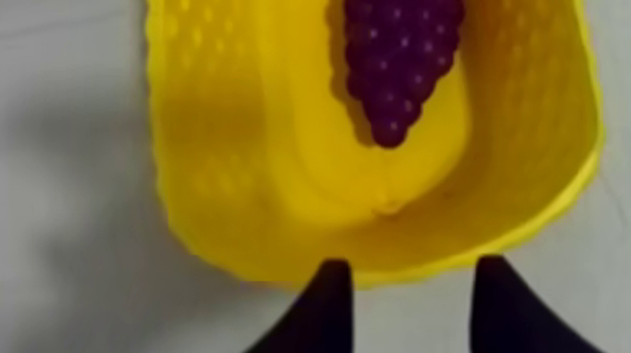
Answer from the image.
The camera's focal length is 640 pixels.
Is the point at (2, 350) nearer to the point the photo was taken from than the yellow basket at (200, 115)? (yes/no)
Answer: No
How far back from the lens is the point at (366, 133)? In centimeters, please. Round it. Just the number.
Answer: 37
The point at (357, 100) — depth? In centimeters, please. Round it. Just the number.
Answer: 37
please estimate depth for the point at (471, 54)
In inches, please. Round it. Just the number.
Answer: 14
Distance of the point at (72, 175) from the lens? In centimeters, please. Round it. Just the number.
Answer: 40
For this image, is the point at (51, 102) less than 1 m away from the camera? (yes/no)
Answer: Yes
